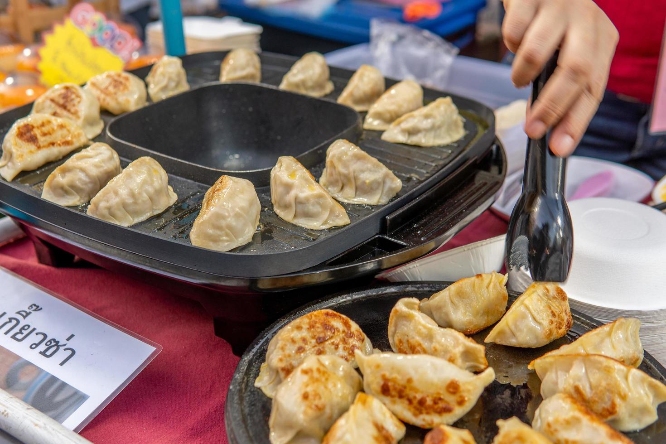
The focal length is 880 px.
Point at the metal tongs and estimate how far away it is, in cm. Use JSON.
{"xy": [540, 214], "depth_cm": 61.6}
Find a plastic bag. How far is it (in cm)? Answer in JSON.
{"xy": [411, 52], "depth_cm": 139.4}
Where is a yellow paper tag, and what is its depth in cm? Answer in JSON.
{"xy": [73, 56], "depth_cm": 113.0}
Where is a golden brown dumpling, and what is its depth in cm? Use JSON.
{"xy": [310, 343], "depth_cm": 61.7}
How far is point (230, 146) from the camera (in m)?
0.996
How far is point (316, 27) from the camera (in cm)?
183.7
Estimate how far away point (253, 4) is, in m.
1.952
